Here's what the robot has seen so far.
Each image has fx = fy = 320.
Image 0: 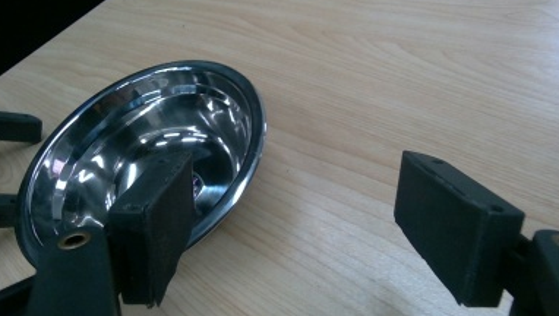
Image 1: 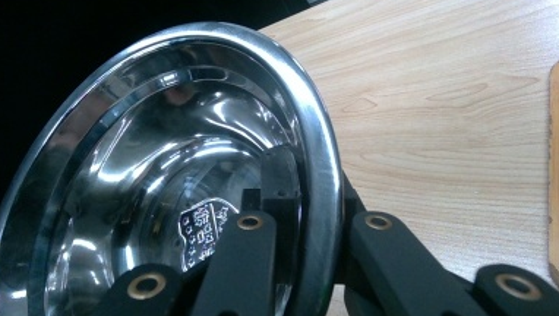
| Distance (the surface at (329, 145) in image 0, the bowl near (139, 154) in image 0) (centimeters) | 12.2 |
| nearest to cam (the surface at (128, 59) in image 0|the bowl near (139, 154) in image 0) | bowl near (139, 154) in image 0 |
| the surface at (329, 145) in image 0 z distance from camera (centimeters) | 19.3 |
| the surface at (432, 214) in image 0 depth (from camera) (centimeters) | 8.4 |
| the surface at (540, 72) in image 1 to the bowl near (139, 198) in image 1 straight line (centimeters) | 25.2 |
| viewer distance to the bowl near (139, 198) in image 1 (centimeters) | 18.7 |
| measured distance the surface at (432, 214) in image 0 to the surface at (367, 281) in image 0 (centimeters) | 7.4 |
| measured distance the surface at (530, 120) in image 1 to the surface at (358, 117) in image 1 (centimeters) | 11.1 |
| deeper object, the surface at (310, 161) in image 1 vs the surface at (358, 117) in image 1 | surface at (358, 117) in image 1 |
